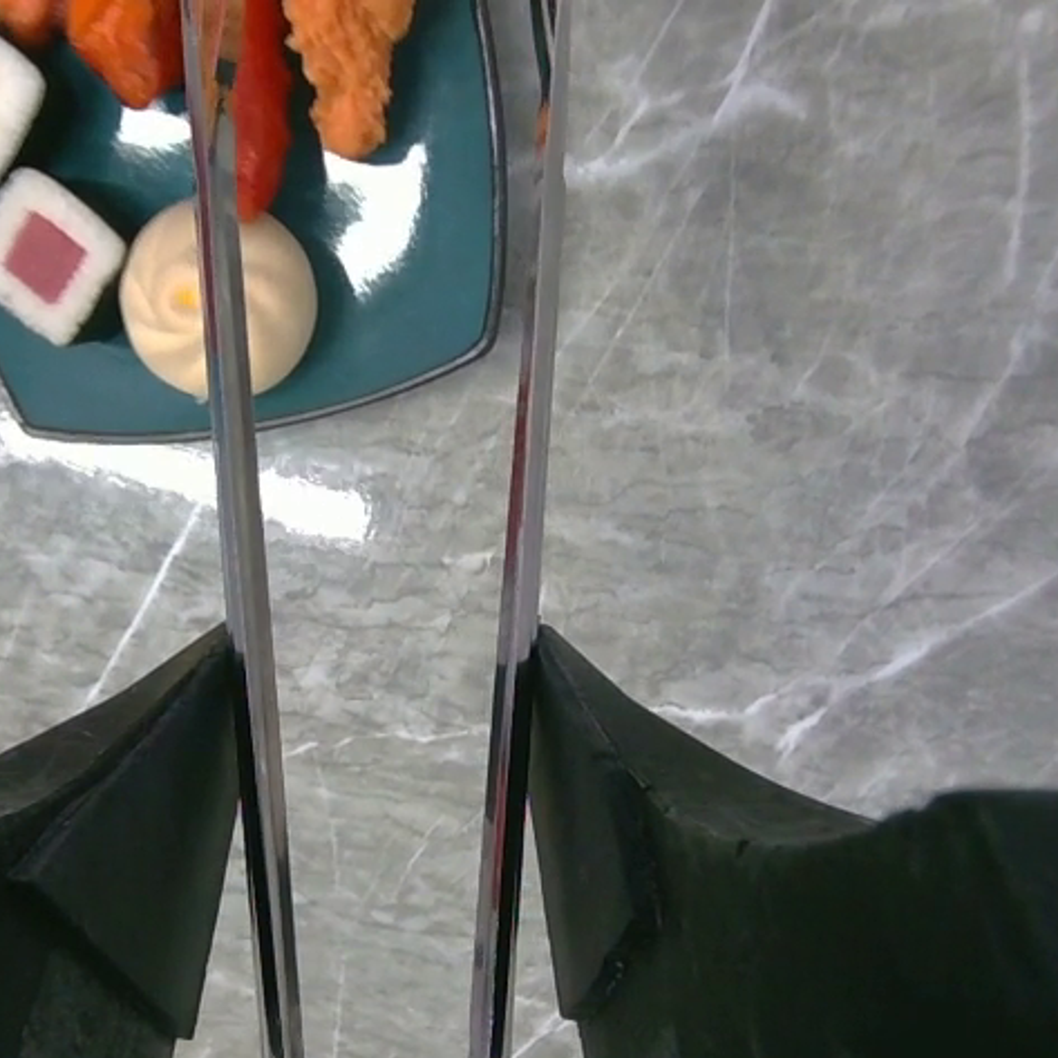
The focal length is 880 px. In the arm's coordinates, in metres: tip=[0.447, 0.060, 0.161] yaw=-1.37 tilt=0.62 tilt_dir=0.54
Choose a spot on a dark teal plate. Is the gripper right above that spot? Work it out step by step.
Dark teal plate: at (401, 229)
Going straight down, the gripper lands at: (511, 458)
Gap right in the image ~ -0.030 m
Gap up in the image ~ 0.070 m
Image right, in the arm's axes = (cos(yaw), sin(yaw)) = (cos(-1.37), sin(-1.37)) = (0.199, -0.980)
Image up, in the arm's axes = (-sin(yaw), cos(yaw)) = (0.980, 0.199)
Move = gap right * image right + gap up * image up = -0.030 * (0.199, -0.980) + 0.070 * (0.980, 0.199) = (0.063, 0.043) m
Target = tip + move = (0.447, 0.060) + (0.063, 0.043) = (0.510, 0.103) m
Length of the move = sqrt(0.063**2 + 0.043**2) = 0.076 m
Lined up (within 0.02 m)? 0.076 >= 0.02, so no
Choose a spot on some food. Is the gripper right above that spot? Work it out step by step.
Food: at (48, 256)
Going straight down, the gripper lands at: (511, 458)
Gap right in the image ~ -0.135 m
Gap up in the image ~ 0.064 m
Image right, in the arm's axes = (cos(yaw), sin(yaw)) = (cos(-1.37), sin(-1.37)) = (0.199, -0.980)
Image up, in the arm's axes = (-sin(yaw), cos(yaw)) = (0.980, 0.199)
Move = gap right * image right + gap up * image up = -0.135 * (0.199, -0.980) + 0.064 * (0.980, 0.199) = (0.036, 0.145) m
Target = tip + move = (0.447, 0.060) + (0.036, 0.145) = (0.483, 0.205) m
Length of the move = sqrt(0.036**2 + 0.145**2) = 0.149 m
Lined up (within 0.02 m)? 0.149 >= 0.02, so no
